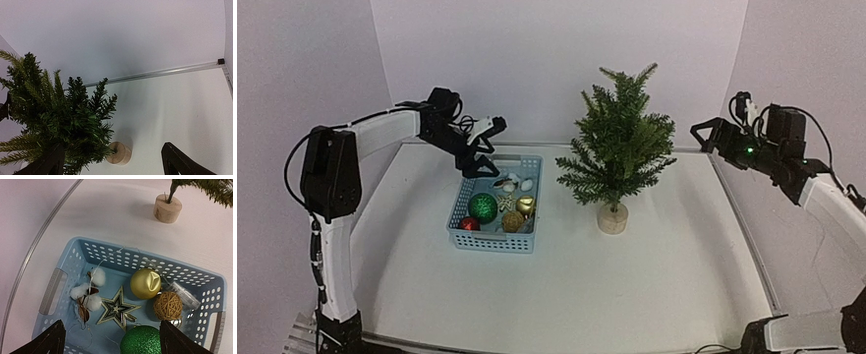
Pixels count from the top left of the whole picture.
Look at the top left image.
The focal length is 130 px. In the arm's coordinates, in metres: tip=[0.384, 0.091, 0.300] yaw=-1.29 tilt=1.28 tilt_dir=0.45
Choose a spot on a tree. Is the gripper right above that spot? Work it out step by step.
Tree: at (54, 116)
Spot straight below the gripper: (165, 170)
Gap right in the image ≈ -0.094 m
Gap up in the image ≈ 0.057 m
Image right, in the arm's axes = (cos(yaw), sin(yaw)) = (cos(-1.29), sin(-1.29)) = (0.277, -0.961)
Image up, in the arm's axes = (-sin(yaw), cos(yaw)) = (0.961, 0.277)
Move = gap right · image right + gap up · image up = -0.094 · (0.277, -0.961) + 0.057 · (0.961, 0.277) = (0.029, 0.106) m
Goal = tip + move = (0.384, 0.091) + (0.029, 0.106) = (0.413, 0.197) m
Distance to move = √(0.029² + 0.106²) = 0.110 m
Lined up (within 0.02 m)? 0.110 ≥ 0.02, so no
